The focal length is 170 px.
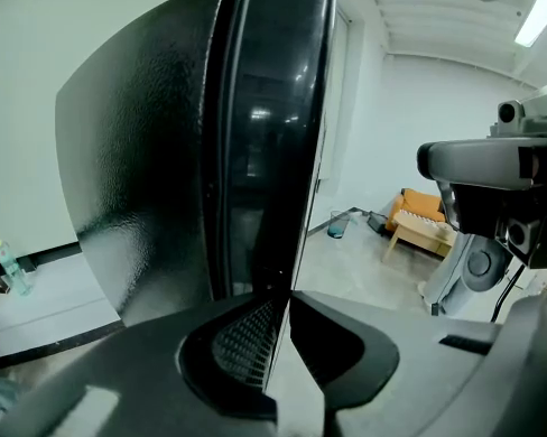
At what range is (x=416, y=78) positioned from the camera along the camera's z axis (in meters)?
1.487

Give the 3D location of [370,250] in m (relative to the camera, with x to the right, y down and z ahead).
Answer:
(1.082, 0.371, 1.715)

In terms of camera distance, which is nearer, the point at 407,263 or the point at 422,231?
the point at 422,231

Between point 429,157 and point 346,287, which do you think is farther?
point 346,287

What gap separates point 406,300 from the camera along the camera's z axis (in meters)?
1.092

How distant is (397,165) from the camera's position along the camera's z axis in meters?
2.093

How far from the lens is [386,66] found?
5.475ft

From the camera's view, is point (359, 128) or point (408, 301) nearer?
point (408, 301)

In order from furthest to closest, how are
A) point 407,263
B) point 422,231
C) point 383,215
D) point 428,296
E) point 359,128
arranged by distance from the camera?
point 383,215, point 359,128, point 407,263, point 422,231, point 428,296

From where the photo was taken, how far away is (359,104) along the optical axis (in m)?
1.536

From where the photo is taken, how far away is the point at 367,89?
1.544 metres

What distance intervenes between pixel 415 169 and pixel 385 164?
46.6cm

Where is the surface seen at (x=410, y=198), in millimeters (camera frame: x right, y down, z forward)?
(1861, -251, 1877)

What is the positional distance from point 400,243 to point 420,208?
54.1cm

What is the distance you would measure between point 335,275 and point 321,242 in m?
0.479

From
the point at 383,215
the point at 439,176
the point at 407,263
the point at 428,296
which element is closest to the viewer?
the point at 439,176

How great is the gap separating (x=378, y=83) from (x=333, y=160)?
1.448 m

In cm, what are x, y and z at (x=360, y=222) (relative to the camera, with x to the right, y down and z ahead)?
(129.8, 6.8, 234.5)

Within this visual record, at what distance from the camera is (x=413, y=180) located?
2004 millimetres

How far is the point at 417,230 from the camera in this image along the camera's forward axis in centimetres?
122.6

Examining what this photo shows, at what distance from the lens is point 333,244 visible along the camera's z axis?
1771 millimetres

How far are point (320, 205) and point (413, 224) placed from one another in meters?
0.972

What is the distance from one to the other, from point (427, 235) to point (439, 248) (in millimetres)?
158
